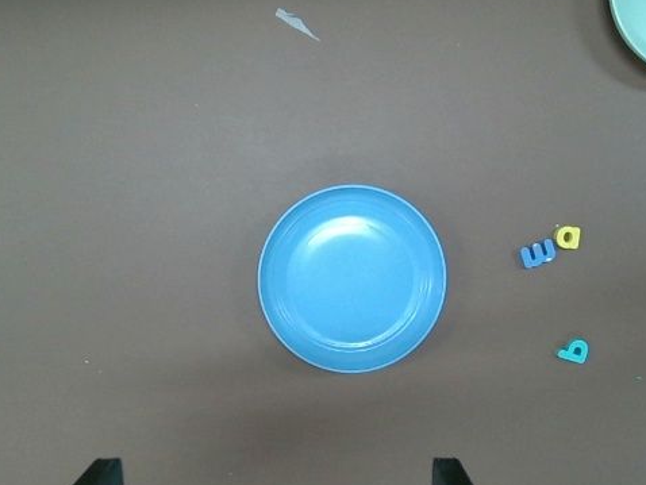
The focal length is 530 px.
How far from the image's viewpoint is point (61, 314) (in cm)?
56.0

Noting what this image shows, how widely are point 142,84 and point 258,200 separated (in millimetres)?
174

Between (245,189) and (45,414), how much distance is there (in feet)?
1.091

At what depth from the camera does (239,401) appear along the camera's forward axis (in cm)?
56.9

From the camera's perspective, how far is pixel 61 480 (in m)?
0.561

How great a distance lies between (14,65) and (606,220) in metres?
0.662

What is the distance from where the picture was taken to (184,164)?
22.21 inches

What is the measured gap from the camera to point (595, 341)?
58.5cm

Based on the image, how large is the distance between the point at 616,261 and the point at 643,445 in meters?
0.214

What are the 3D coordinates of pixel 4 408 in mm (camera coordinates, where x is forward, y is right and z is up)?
(558, -352, -184)

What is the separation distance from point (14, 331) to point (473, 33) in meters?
0.594

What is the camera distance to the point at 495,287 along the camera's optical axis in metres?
0.580

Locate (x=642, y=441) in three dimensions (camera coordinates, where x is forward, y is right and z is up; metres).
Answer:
(0.589, 0.365, -0.227)

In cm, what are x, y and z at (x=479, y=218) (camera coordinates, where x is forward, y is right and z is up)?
(57.8, 17.0, 2.6)

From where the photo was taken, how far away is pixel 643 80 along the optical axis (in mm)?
585

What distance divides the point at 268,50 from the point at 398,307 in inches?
12.09

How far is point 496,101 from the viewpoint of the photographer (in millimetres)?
578

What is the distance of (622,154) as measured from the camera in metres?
0.585
